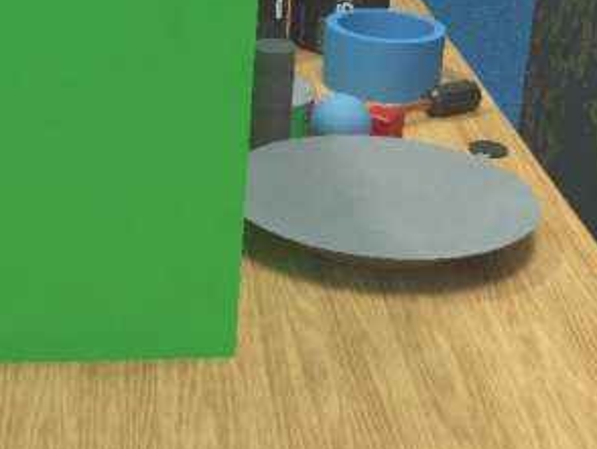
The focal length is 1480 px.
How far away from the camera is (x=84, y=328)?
0.721m

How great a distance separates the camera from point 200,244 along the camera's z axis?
71.4 centimetres

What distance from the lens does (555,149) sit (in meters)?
1.723

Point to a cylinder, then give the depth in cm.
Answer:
(271, 92), 95.3 cm

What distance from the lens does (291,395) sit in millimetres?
713

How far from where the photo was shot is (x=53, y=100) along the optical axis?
67.1cm

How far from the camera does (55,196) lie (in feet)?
2.265

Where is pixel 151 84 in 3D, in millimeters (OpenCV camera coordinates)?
(-67, -64, 677)

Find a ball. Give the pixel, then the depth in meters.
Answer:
(340, 116), 0.983 meters

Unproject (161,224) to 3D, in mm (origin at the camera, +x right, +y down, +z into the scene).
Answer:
(-65, 0, 706)

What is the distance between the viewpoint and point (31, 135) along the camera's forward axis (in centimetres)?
67.6

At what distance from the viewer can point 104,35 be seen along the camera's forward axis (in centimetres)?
66.3
